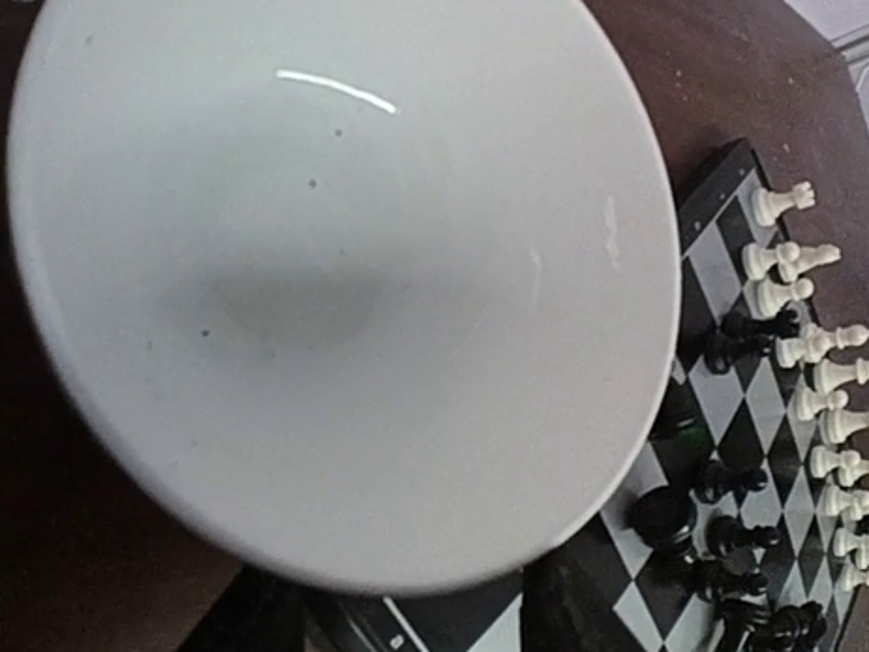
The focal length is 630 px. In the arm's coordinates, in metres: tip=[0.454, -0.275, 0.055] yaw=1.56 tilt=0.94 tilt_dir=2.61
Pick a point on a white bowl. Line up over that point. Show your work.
White bowl: pixel (340, 198)
Going straight down, the gripper lands at: (412, 572)
Offset right in the image ≈ -0.007 m
Offset up in the image ≈ 0.070 m
Image right, in the arm's axes = (cos(yaw), sin(yaw)) = (cos(1.56), sin(1.56)) = (0.011, 1.000)
Image up, in the arm's axes = (-sin(yaw), cos(yaw)) = (-1.000, 0.011)
Move = offset right × image right + offset up × image up = -0.007 × (0.011, 1.000) + 0.070 × (-1.000, 0.011) = (-0.070, -0.006) m
Goal = tip + move = (0.454, -0.275) + (-0.070, -0.006) = (0.384, -0.281) m
Distance to move = √((-0.070)² + (-0.006)²) = 0.070 m
Lined up already (within 0.02 m)? 0.070 ≥ 0.02, so no
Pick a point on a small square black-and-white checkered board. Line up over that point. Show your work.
Small square black-and-white checkered board: pixel (460, 634)
Going straight down, the gripper lands at: (412, 572)
Offset right in the image ≈ 0.032 m
Offset up in the image ≈ -0.023 m
Image right, in the arm's axes = (cos(yaw), sin(yaw)) = (cos(1.56), sin(1.56)) = (0.011, 1.000)
Image up, in the arm's axes = (-sin(yaw), cos(yaw)) = (-1.000, 0.011)
Move = offset right × image right + offset up × image up = 0.032 × (0.011, 1.000) + (-0.023) × (-1.000, 0.011) = (0.023, 0.032) m
Goal = tip + move = (0.454, -0.275) + (0.023, 0.032) = (0.477, -0.243) m
Distance to move = √(0.023² + 0.032²) = 0.039 m
Lined up already (within 0.02 m)? 0.039 ≥ 0.02, so no
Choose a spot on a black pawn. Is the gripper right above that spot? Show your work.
Black pawn: pixel (719, 480)
Going straight down, the gripper lands at: (412, 572)
Offset right in the image ≈ 0.139 m
Offset up in the image ≈ 0.008 m
Image right, in the arm's axes = (cos(yaw), sin(yaw)) = (cos(1.56), sin(1.56)) = (0.011, 1.000)
Image up, in the arm's axes = (-sin(yaw), cos(yaw)) = (-1.000, 0.011)
Move = offset right × image right + offset up × image up = 0.139 × (0.011, 1.000) + 0.008 × (-1.000, 0.011) = (-0.006, 0.139) m
Goal = tip + move = (0.454, -0.275) + (-0.006, 0.139) = (0.448, -0.136) m
Distance to move = √((-0.006)² + 0.139²) = 0.139 m
Lined up (within 0.02 m)? 0.139 ≥ 0.02, so no
